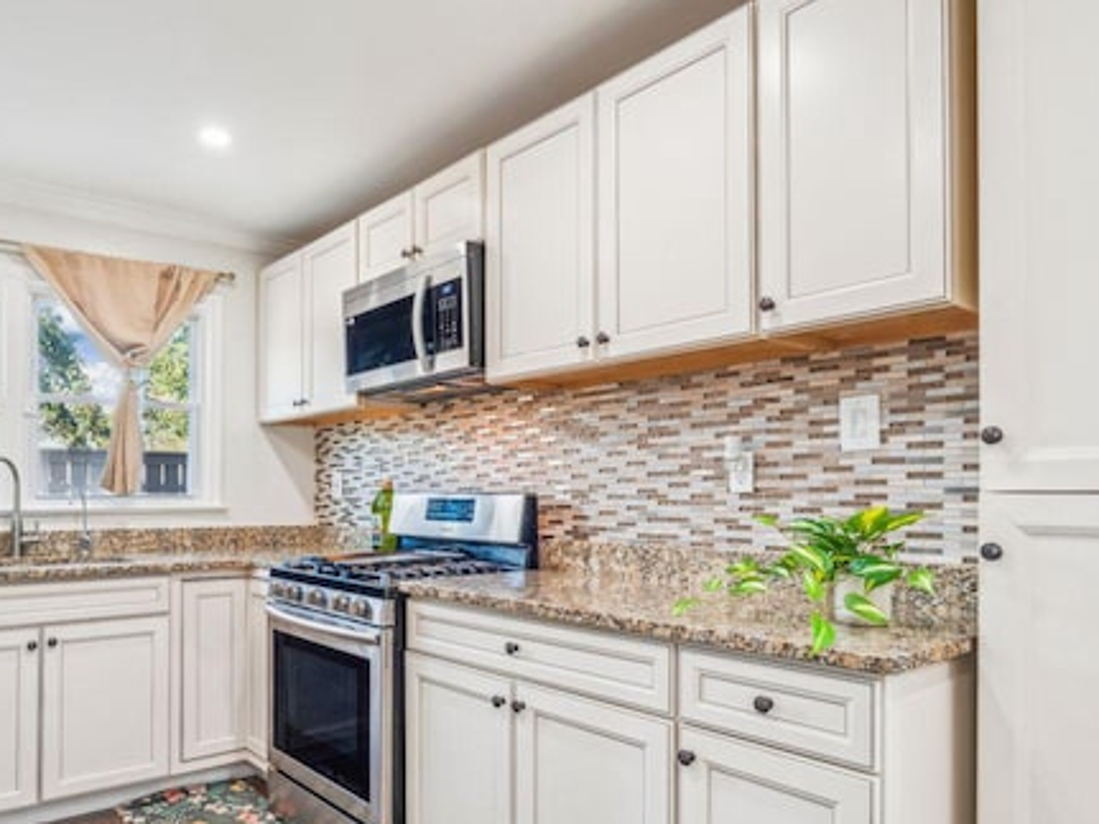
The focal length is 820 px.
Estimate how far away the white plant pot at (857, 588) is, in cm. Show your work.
Edge pixels: (829, 601), (893, 601)
Physical span ≈ 13.5 cm
Span in the image = 893 - 829 = 64 px
Depth = focal length × physical span / span in the image = 820 × 13.5 / 64 = 173.0 cm
